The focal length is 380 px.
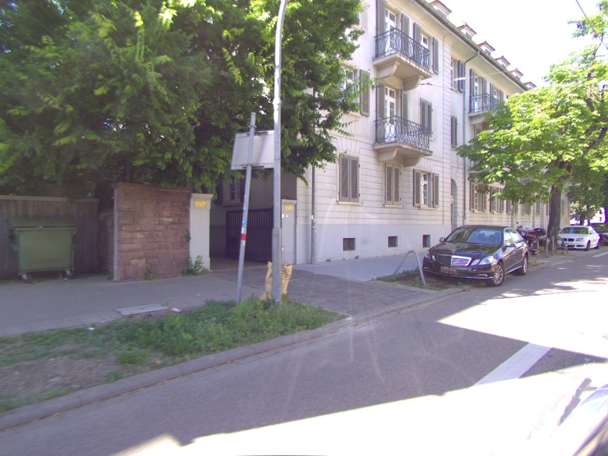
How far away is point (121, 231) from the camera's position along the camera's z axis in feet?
27.2

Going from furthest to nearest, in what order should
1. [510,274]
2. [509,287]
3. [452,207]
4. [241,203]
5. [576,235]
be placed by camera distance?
[576,235] > [452,207] > [241,203] > [510,274] > [509,287]

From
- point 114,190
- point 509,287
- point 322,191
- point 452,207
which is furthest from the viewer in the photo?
point 452,207

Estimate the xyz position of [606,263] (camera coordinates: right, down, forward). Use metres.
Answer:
(11.07, 1.26, 14.49)

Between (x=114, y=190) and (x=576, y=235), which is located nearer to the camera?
(x=114, y=190)

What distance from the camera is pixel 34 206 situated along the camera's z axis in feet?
29.4

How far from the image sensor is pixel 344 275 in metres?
10.3

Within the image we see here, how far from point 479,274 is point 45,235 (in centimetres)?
1031

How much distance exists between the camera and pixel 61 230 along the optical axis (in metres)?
8.53

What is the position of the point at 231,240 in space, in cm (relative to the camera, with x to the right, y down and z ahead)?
(-296, 49, 1519)

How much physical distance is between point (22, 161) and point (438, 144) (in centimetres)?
1753

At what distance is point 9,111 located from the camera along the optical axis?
578cm

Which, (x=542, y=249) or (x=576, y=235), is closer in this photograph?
(x=542, y=249)

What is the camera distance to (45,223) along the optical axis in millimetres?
8332

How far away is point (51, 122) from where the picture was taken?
7300mm

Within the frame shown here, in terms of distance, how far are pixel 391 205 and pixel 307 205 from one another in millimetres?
5043

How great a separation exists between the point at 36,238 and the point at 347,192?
9794 millimetres

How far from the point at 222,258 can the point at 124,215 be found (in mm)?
5530

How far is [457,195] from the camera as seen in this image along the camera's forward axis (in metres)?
21.8

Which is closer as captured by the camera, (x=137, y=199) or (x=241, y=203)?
(x=137, y=199)

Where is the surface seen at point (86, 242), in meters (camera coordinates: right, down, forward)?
(-5.85, 0.38, 9.84)

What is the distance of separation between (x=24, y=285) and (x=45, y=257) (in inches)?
31.7

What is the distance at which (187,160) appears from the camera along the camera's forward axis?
8.43 meters
